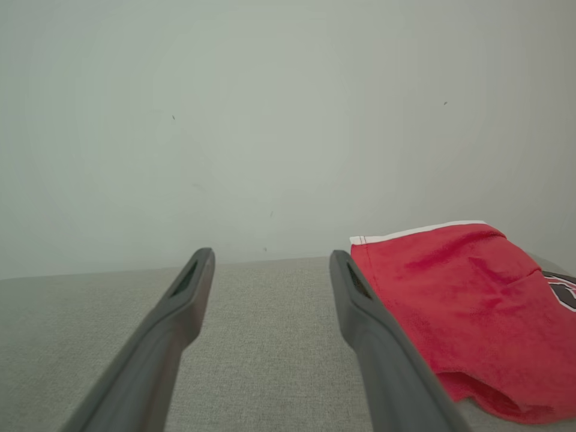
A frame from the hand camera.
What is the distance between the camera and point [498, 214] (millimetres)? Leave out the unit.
657

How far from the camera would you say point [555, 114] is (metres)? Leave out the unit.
0.591

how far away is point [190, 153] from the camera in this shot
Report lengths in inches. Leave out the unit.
26.7

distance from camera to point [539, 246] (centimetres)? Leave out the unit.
67.0

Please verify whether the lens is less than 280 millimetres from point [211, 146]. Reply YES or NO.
NO

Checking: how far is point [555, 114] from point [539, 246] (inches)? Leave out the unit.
11.0

